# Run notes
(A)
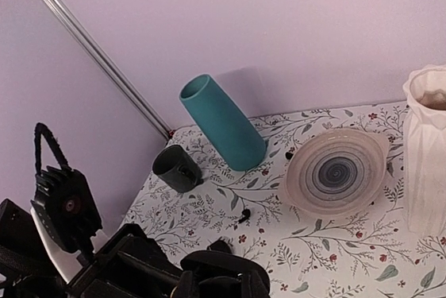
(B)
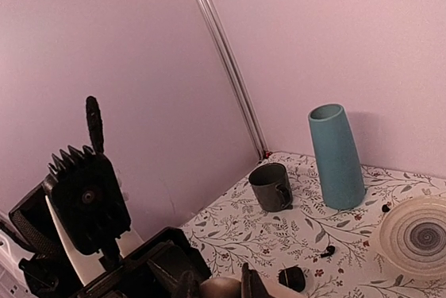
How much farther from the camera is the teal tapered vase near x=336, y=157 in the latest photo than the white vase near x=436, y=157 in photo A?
28.5 cm

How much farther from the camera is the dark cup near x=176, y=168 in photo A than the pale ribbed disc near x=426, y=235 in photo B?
23.5 cm

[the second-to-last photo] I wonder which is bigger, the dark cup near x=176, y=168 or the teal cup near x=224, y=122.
the teal cup

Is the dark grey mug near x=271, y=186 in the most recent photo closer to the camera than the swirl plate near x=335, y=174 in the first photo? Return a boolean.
false

